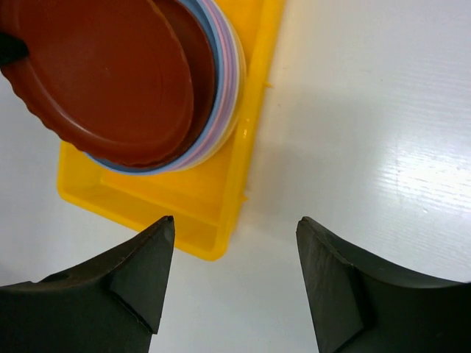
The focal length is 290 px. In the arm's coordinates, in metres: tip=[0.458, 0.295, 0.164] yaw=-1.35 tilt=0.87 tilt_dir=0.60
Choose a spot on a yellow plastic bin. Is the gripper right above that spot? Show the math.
Yellow plastic bin: at (213, 213)
Where the gripper would land: (301, 189)
Error right in the image ~ -0.106 m
Error up in the image ~ -0.033 m
Image right, in the arm's axes = (cos(yaw), sin(yaw)) = (cos(-1.35), sin(-1.35)) = (0.219, -0.976)
Image up, in the arm's axes = (-sin(yaw), cos(yaw)) = (0.976, 0.219)
Move = error right * image right + error up * image up = -0.106 * (0.219, -0.976) + (-0.033) * (0.976, 0.219) = (-0.055, 0.096) m
New position = tip + move = (0.458, 0.295) + (-0.055, 0.096) = (0.403, 0.391) m
Length of the move = sqrt((-0.055)**2 + 0.096**2) = 0.111 m
Lined up (within 0.02 m)? 0.111 >= 0.02, so no
